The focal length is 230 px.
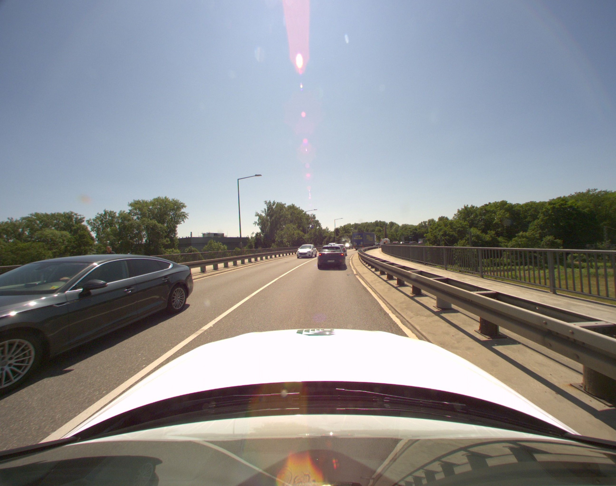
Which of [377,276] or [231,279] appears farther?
[231,279]

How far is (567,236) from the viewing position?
7567 centimetres

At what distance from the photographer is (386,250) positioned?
2481cm

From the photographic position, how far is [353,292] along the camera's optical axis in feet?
23.2

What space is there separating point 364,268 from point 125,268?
1052cm

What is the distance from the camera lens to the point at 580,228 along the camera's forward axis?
74.7 metres

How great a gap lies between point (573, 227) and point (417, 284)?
107 metres

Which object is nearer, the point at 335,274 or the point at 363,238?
the point at 335,274

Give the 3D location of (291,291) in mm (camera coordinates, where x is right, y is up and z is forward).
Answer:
(-695, -1601, 7559)

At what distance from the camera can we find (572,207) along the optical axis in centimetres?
7493

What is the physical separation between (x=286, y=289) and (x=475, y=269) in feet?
21.1

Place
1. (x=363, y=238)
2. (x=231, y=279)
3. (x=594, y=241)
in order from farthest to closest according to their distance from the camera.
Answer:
(x=594, y=241) > (x=363, y=238) > (x=231, y=279)

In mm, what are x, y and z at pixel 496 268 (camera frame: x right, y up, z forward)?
(5373, -787, 6734)

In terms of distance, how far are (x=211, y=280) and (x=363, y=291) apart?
261 inches

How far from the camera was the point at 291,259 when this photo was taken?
23.0 metres

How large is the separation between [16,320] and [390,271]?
739cm

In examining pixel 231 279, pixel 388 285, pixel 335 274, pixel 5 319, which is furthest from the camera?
pixel 335 274

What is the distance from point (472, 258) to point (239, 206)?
21.5 metres

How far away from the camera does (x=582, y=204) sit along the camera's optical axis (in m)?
77.4

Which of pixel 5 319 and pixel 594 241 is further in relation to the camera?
pixel 594 241

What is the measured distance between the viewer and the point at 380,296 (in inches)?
250

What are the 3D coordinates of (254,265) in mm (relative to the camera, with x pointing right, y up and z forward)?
(-4173, -1740, 16655)

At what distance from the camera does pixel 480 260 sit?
7.50 metres
